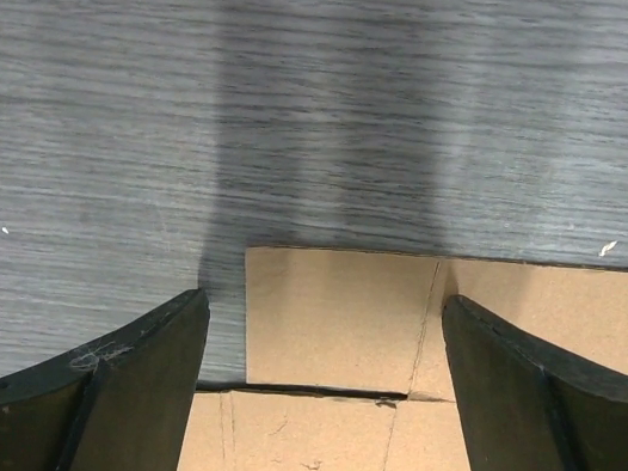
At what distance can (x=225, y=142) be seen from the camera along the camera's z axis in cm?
13.0

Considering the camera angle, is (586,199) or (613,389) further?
(586,199)

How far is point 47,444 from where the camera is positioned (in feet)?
0.219

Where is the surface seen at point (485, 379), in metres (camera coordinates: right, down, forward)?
(0.040, 0.034, 0.108)

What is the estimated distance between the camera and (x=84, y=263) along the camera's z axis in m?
0.151

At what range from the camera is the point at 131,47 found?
120 mm

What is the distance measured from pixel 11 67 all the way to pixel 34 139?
0.062 feet

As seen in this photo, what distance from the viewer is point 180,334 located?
0.411 ft

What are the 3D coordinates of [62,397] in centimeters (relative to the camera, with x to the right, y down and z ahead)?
(-3.8, 2.5, 7.1)

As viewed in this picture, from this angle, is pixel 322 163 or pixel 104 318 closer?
pixel 322 163

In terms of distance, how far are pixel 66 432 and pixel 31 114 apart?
0.094 meters

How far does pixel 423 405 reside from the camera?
17.1 centimetres

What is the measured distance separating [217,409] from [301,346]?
0.045 m

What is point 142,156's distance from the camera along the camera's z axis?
13.3 centimetres

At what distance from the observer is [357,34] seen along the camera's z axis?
0.380 ft

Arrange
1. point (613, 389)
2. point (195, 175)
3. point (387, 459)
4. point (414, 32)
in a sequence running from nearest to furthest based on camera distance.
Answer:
point (613, 389) → point (414, 32) → point (195, 175) → point (387, 459)

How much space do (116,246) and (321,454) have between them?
113 millimetres

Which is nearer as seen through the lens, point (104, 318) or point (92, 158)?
point (92, 158)

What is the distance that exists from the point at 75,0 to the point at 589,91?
5.16 inches

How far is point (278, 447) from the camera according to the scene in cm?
18.5

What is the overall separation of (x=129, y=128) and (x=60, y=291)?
0.209 feet

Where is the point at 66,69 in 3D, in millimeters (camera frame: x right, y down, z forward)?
(-65, -43, 124)

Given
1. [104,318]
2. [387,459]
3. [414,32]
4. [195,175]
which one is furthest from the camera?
[387,459]
